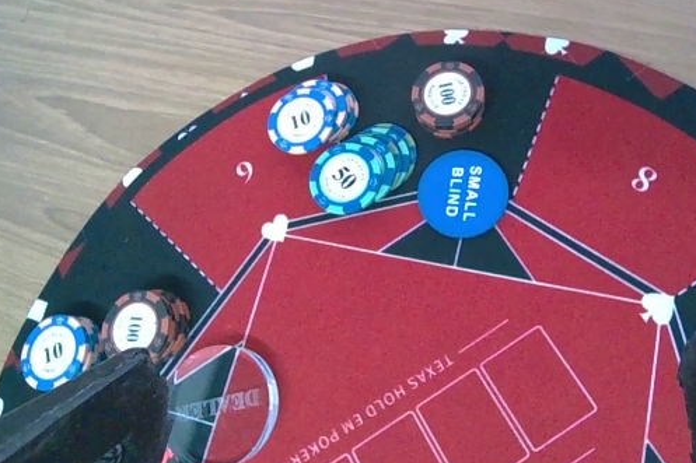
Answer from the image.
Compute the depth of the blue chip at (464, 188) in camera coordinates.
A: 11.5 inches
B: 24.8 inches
A

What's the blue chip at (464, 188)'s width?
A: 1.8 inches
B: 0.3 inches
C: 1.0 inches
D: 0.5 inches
A

